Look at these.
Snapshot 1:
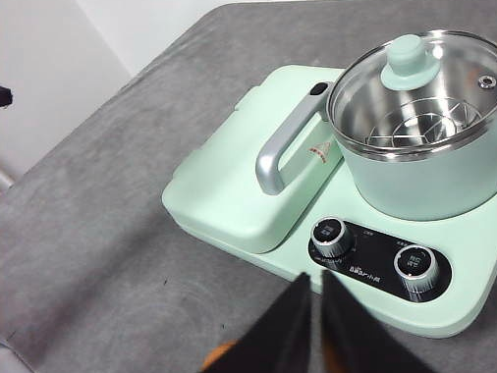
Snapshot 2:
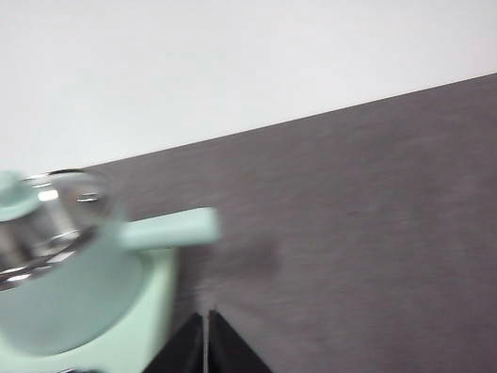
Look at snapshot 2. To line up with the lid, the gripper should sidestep left.
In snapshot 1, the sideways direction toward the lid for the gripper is right.
